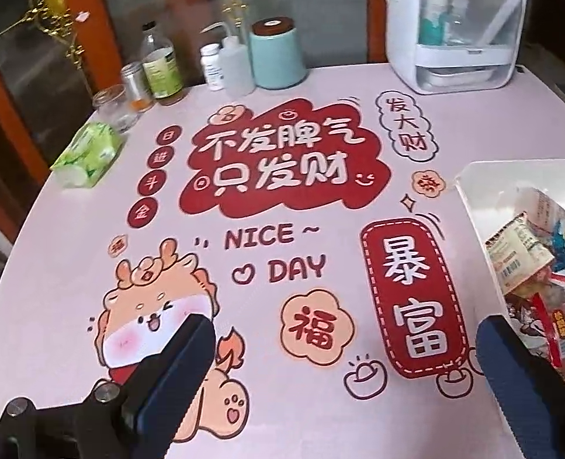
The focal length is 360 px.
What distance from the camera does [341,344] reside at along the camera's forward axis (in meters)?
0.361

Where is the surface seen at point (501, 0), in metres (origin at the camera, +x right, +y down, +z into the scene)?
(0.387, -0.433, 0.476)

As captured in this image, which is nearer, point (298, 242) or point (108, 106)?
point (298, 242)

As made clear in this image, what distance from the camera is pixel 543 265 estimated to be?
0.274 m

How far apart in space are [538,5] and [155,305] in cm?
352.3

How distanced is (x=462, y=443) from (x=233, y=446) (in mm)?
222

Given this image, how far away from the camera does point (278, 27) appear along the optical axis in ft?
2.067

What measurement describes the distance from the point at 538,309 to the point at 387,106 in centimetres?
46.4

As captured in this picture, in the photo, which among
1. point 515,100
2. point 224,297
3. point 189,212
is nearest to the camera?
point 224,297

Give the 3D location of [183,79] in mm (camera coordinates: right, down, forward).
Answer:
(-256, -363, 813)

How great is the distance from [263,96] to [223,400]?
57.5cm

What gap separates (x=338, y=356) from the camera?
1.158ft

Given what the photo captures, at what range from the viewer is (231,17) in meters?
0.694

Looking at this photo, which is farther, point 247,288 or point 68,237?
point 68,237

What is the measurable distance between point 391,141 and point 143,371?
21.54 inches

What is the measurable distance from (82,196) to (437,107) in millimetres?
686

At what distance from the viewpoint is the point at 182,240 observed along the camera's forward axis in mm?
489

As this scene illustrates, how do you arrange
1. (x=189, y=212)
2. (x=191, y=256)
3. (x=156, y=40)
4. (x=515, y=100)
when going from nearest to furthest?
(x=191, y=256) < (x=189, y=212) < (x=515, y=100) < (x=156, y=40)

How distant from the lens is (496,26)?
510 millimetres

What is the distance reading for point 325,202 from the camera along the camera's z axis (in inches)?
19.34

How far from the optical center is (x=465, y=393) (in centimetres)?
29.9

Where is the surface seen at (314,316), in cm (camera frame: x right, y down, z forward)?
(3.3, 9.6, 38.7)

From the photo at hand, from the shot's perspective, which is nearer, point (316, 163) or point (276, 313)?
point (276, 313)
